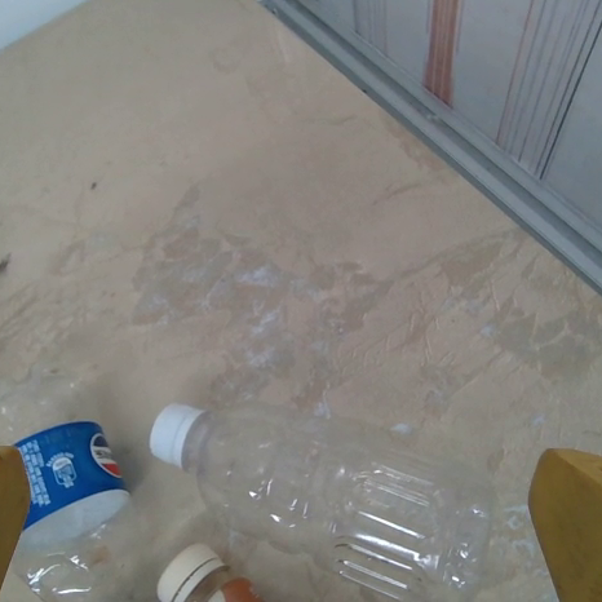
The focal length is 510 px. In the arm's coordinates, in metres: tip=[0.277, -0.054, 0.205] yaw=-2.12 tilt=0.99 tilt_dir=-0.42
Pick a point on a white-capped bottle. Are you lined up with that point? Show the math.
White-capped bottle: at (394, 518)
Going straight down, the gripper lands at: (345, 528)
Error right in the image ≈ 0.020 m
Error up in the image ≈ 0.003 m
Image right, in the arm's axes = (cos(yaw), sin(yaw)) = (cos(-2.12), sin(-2.12)) = (-0.522, -0.853)
Image up, in the arm's axes = (-sin(yaw), cos(yaw)) = (0.853, -0.522)
Move = error right * image right + error up * image up = 0.020 * (-0.522, -0.853) + 0.003 * (0.853, -0.522) = (-0.008, -0.019) m
Goal = tip + move = (0.277, -0.054) + (-0.008, -0.019) = (0.269, -0.073) m
Length of the move = sqrt((-0.008)^2 + (-0.019)^2) = 0.021 m
Lined up (within 0.02 m)? 0.021 >= 0.02, so no
